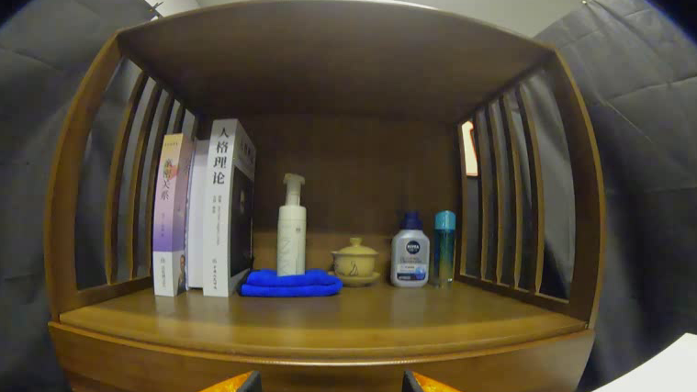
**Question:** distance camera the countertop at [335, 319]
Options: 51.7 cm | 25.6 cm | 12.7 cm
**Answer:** 25.6 cm

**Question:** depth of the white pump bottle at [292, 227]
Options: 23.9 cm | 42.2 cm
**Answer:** 42.2 cm

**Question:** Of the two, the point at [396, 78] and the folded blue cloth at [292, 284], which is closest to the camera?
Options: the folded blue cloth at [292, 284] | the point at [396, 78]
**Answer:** the folded blue cloth at [292, 284]

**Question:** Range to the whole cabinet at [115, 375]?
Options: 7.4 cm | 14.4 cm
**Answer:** 14.4 cm

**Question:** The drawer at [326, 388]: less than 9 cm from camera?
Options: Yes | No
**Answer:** No

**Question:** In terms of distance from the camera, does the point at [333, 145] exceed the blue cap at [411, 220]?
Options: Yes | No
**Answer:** Yes

